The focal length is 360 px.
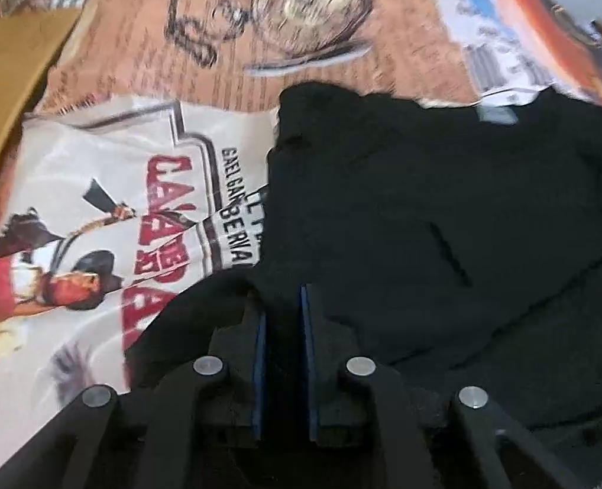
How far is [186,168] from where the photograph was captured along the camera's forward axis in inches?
11.20

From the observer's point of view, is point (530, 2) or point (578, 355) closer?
point (578, 355)

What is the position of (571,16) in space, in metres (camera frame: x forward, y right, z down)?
(0.372, 0.443, -0.345)

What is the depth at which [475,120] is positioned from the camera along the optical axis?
24.0cm

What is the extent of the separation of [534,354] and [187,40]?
375mm

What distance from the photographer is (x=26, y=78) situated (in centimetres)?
31.8

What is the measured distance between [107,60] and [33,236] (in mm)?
182

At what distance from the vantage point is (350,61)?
0.994 ft

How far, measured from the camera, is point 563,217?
0.194 metres

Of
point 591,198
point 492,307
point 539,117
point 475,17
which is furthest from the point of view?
point 475,17

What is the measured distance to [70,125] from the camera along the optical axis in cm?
25.6

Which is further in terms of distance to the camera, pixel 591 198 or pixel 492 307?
pixel 591 198

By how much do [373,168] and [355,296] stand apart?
78 millimetres

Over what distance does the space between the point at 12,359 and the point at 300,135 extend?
22.2cm

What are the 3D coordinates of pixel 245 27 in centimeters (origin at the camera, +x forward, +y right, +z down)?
(32.2, -5.6, -22.1)

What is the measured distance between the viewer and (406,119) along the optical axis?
0.224m

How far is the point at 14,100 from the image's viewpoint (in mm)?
306

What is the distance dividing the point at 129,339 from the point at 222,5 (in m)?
0.337

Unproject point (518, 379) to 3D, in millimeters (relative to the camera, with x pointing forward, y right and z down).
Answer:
(140, 101, 65)

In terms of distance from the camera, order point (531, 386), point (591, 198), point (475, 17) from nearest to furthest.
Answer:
point (531, 386) → point (591, 198) → point (475, 17)

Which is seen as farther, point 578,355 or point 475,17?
point 475,17

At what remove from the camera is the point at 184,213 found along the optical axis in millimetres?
261

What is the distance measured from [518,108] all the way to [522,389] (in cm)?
22.6
